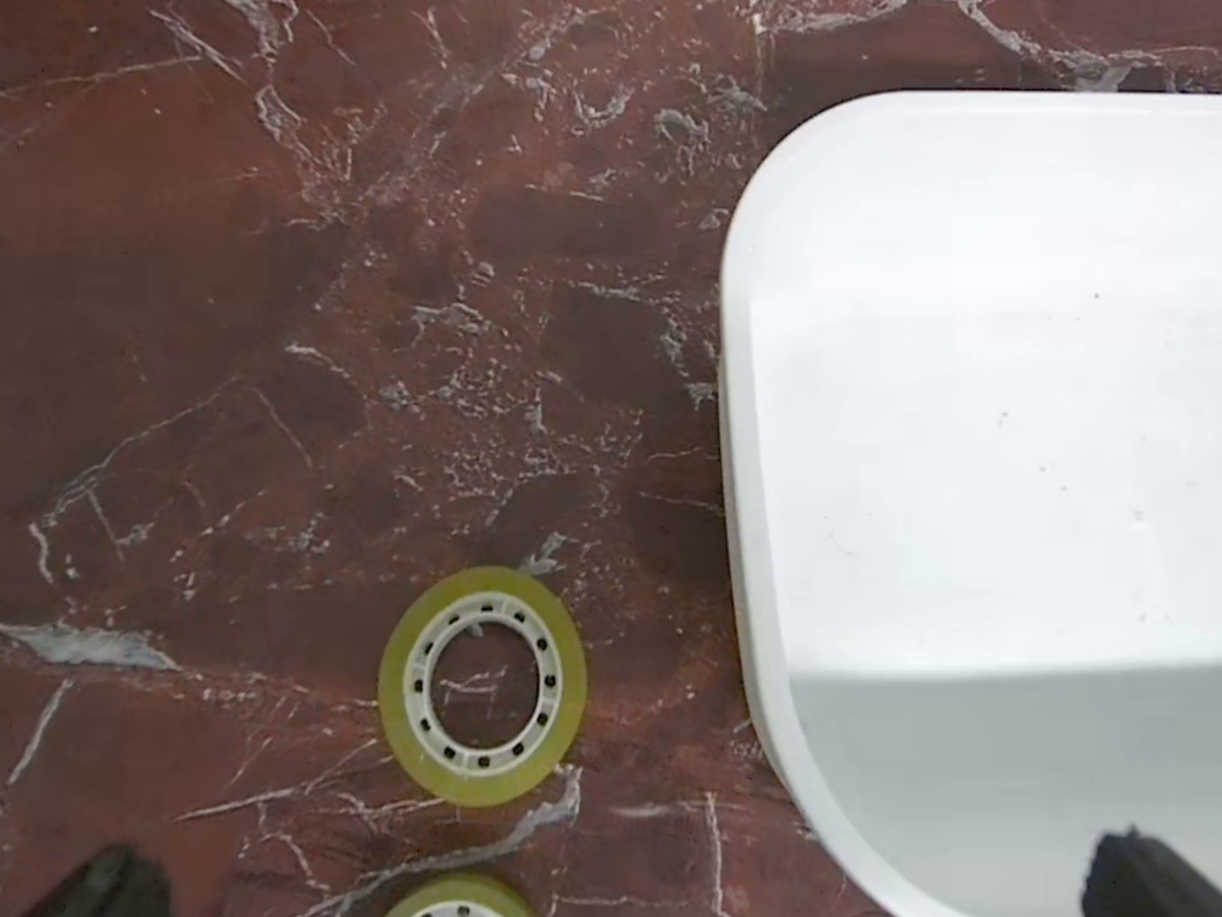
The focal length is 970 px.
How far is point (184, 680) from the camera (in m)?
0.225
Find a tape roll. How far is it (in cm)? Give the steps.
Position in the image: (479, 598)
Edges: (380, 686), (585, 686)
Apparent span = 585 - 380 = 205 px
Actual span ≈ 4.5 cm
Depth = focal length * actual span / apparent span = 970 * 4.5 / 205 = 21.3 cm
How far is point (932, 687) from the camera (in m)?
0.239
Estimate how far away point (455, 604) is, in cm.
22.0
